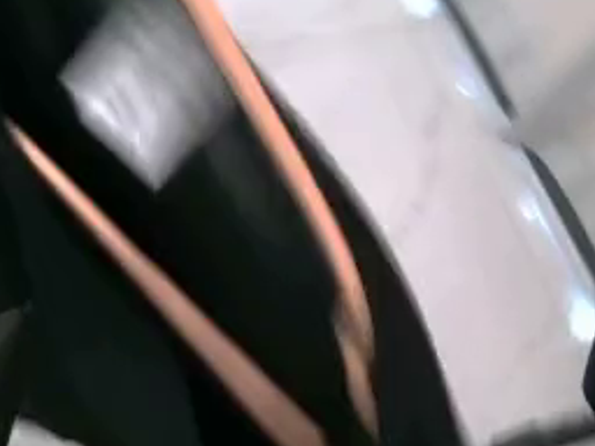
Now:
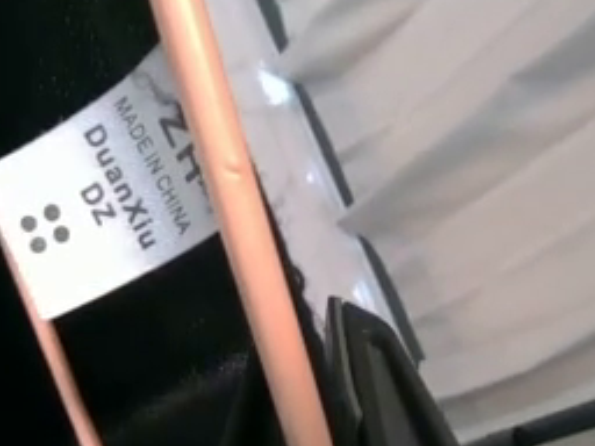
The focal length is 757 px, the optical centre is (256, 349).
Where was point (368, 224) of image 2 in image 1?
[533, 133]
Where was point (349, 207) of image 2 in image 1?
[512, 118]
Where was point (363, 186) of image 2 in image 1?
[526, 94]
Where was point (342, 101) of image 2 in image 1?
[494, 1]
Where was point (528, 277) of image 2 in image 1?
out of view
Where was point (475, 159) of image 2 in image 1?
out of view
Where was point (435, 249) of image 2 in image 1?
out of view
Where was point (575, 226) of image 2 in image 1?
out of view
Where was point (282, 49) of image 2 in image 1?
out of view
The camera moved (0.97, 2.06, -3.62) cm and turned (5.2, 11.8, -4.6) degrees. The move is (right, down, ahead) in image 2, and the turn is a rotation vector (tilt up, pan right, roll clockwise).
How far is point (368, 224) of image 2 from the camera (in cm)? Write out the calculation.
In image 1: (533, 133)
Lens distortion: small
Without the rotation = (533, 133) rotated by (-5.2, -11.8, 4.6) degrees = (375, 230)
Disparity in x = 375 - 368 = 7 px, too small to triangulate
Estimated depth ≈ 162.7 cm
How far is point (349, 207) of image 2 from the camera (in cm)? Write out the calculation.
In image 1: (512, 118)
Lens distortion: small
Without the rotation = (512, 118) rotated by (-5.2, -11.8, 4.6) degrees = (357, 214)
Disparity in x = 357 - 349 = 8 px, too small to triangulate
Estimated depth ≈ 168.2 cm
